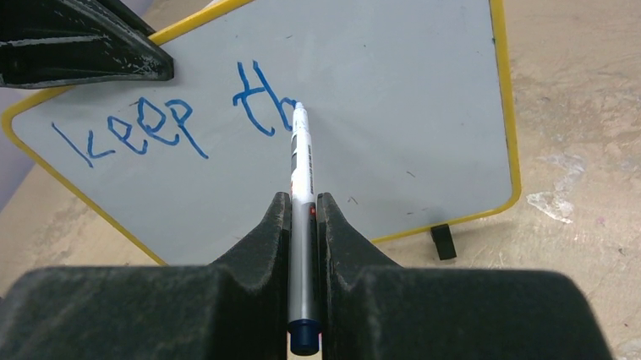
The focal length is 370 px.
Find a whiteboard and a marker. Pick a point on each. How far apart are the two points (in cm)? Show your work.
Whiteboard: pixel (366, 39), depth ≈ 19.1 cm
Marker: pixel (304, 317), depth ≈ 9.3 cm
Difference in the image plane ≈ 10.8 cm
Depth difference = 19.1 − 9.3 = 9.8 cm
Straight-line distance = √(difference in the image plane² + depth difference²) = √(10.8² + 9.8²) = 14.6 cm
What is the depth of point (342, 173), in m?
0.25
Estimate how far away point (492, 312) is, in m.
0.03
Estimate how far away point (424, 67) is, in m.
0.20
